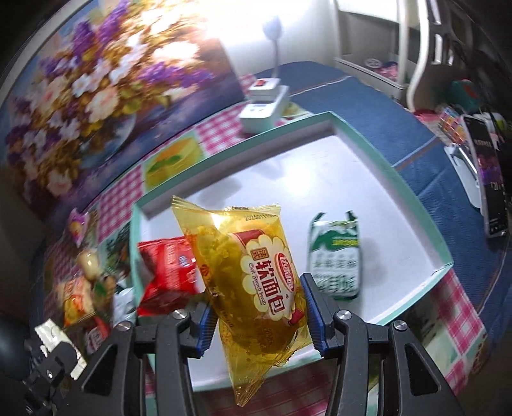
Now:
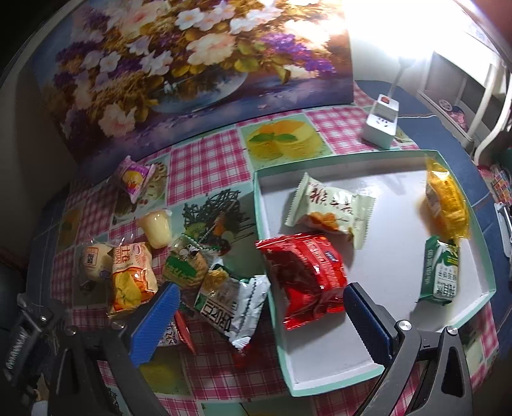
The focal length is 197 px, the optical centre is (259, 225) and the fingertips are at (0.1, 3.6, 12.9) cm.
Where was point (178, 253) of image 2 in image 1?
[99, 280]
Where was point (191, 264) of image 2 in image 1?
[103, 286]
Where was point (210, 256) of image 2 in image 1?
[118, 278]
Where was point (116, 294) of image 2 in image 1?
[65, 315]
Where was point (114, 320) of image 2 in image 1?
[67, 332]
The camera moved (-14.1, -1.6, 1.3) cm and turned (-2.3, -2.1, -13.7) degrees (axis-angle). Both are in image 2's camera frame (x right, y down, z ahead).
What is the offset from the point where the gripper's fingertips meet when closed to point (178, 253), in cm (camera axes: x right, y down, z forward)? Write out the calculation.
In image 1: (99, 280)
Lens distortion: too large to triangulate
Depth by eye ≈ 20.0 cm
Right of the camera ≈ -8.8 cm
Down from the camera ≈ 3.1 cm
From the fingertips = (right, down, depth) − fingertips = (-8.8, 3.1, 20.0) − (0.1, 3.6, 12.9) = (-8.9, -0.5, 7.1) cm
Between the fingers? no
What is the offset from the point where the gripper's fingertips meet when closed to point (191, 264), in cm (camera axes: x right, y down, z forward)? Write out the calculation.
In image 1: (103, 286)
Lens distortion: too large to triangulate
Depth by eye ≈ 18.9 cm
Right of the camera ≈ -6.9 cm
Down from the camera ≈ 4.0 cm
From the fingertips = (right, down, depth) − fingertips = (-6.9, 4.0, 18.9) − (0.1, 3.6, 12.9) = (-7.0, 0.4, 6.0) cm
Between the fingers? no
